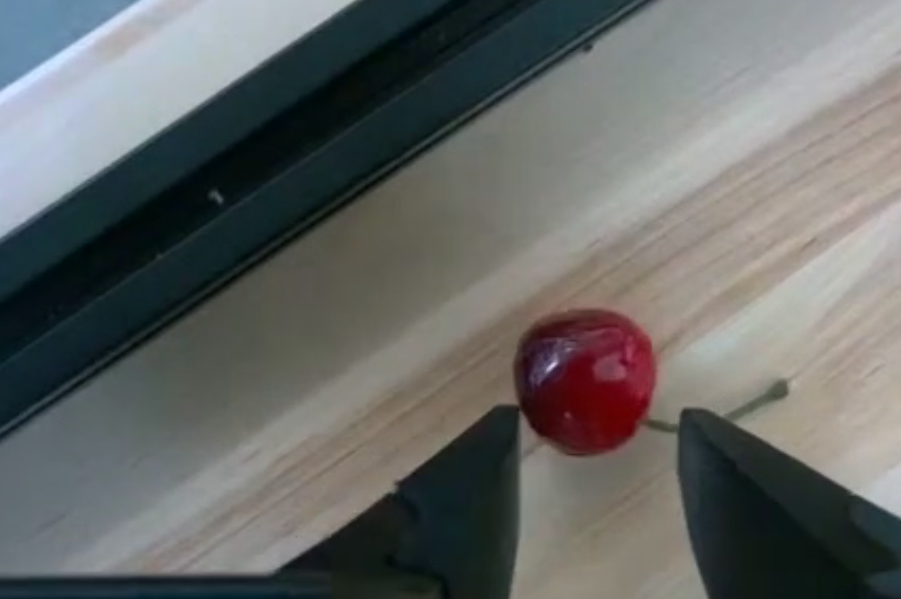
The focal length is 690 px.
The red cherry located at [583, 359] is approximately 22 mm in width.
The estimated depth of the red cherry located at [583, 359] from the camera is 104 mm.
